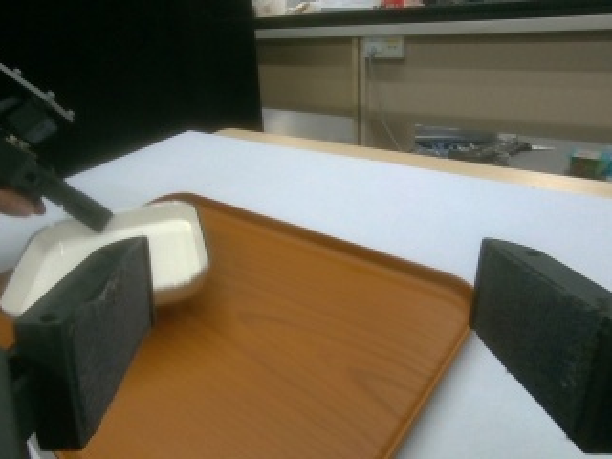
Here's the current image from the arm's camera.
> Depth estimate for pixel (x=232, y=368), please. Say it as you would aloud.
twenty-eight centimetres
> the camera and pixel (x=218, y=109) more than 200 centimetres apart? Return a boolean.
false
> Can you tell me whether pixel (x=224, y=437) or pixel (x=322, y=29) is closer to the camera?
pixel (x=224, y=437)
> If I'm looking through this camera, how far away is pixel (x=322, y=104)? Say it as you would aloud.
one hundred eighty-one centimetres
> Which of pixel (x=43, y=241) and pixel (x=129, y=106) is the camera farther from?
pixel (x=129, y=106)
